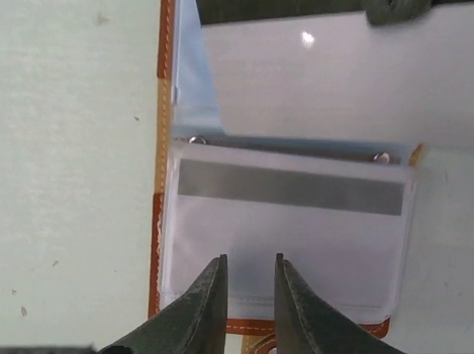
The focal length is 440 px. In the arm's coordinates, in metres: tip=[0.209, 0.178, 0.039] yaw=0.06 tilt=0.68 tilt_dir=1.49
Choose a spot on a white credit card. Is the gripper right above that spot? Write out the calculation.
White credit card: pixel (369, 76)
Where the gripper would land: (245, 253)
Offset right in the image ~ 0.029 m
Offset up in the image ~ 0.060 m
Image right, in the arm's axes = (cos(yaw), sin(yaw)) = (cos(0.06), sin(0.06)) = (0.998, 0.060)
Image up, in the arm's axes = (-sin(yaw), cos(yaw)) = (-0.060, 0.998)
Move = offset right * image right + offset up * image up = 0.029 * (0.998, 0.060) + 0.060 * (-0.060, 0.998) = (0.025, 0.062) m
Target = tip + move = (0.209, 0.178) + (0.025, 0.062) = (0.234, 0.240) m
Length of the move = sqrt(0.025**2 + 0.062**2) = 0.067 m
Lined up (within 0.02 m)? 0.067 >= 0.02, so no
